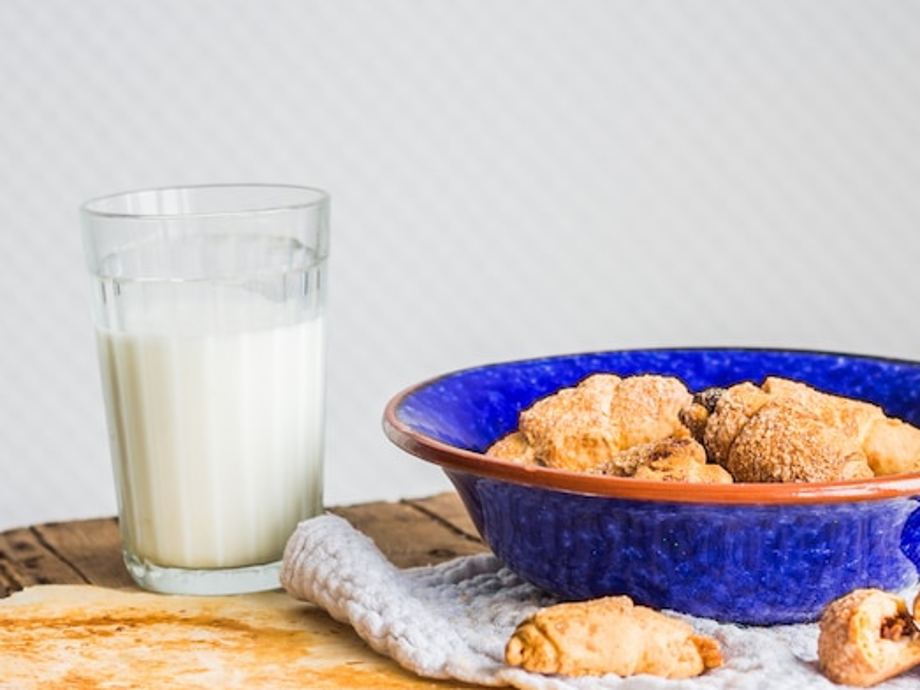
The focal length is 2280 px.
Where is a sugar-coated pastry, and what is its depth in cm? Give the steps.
Pixel: (609, 641)
Opposite edges: (511, 638), (718, 646)
Size in pixels = sqrt((718 - 511)**2 + (646 - 638)**2) = 207 px
Actual size ~ 5.0 cm
Depth = focal length * actual size / size in pixels = 2280 * 5.0 / 207 = 55.1 cm
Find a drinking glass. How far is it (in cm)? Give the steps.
Pixel: (211, 374)
Opposite edges: (208, 187), (215, 592)
Size in pixels = sqrt((215 - 208)**2 + (592 - 187)**2) = 405 px
Actual size ~ 11.6 cm
Depth = focal length * actual size / size in pixels = 2280 * 11.6 / 405 = 65.3 cm
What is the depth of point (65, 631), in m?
0.613
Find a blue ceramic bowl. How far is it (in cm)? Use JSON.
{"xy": [727, 523], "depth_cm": 56.5}
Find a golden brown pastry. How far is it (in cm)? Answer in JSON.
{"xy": [801, 433], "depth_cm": 59.2}
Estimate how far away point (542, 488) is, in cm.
57.4
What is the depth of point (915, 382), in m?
0.678
